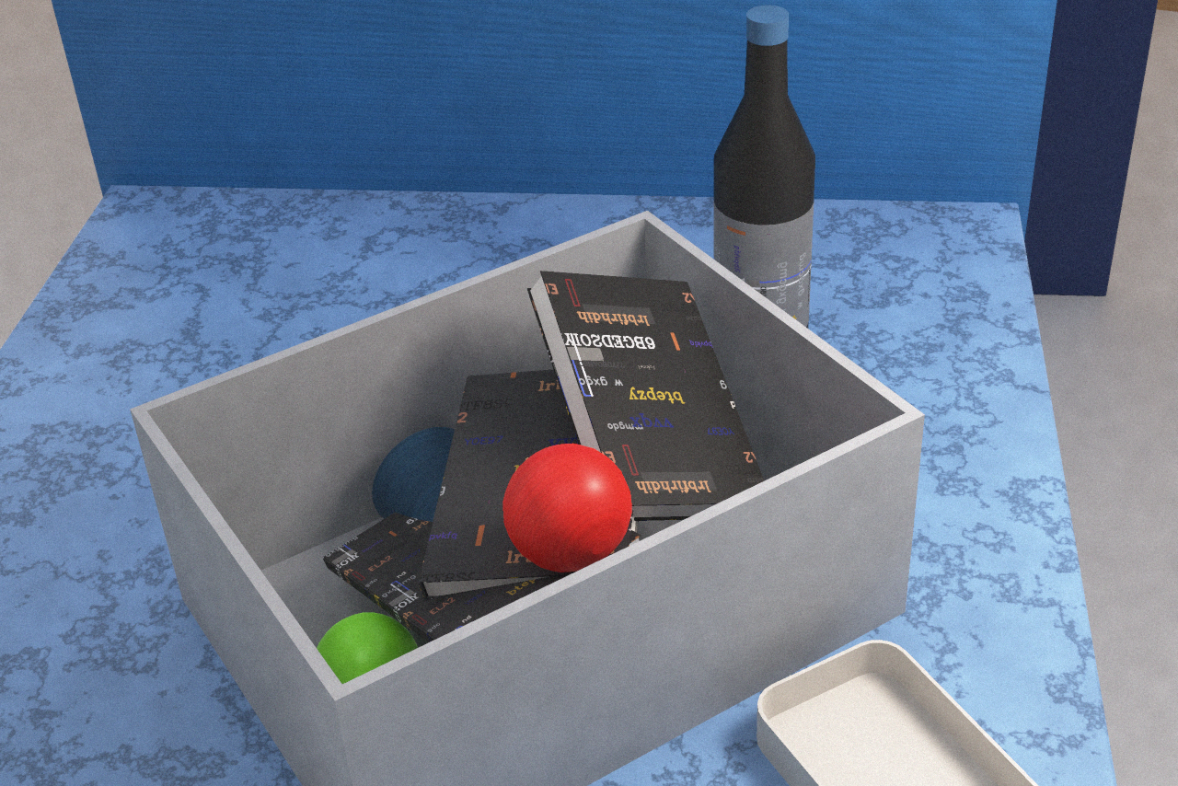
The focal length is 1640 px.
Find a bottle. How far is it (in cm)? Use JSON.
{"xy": [767, 177], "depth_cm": 119.9}
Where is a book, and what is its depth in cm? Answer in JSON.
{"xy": [645, 389], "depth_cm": 106.8}
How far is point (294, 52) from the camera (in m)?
1.504
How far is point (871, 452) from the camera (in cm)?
99.2
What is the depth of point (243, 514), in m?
1.130
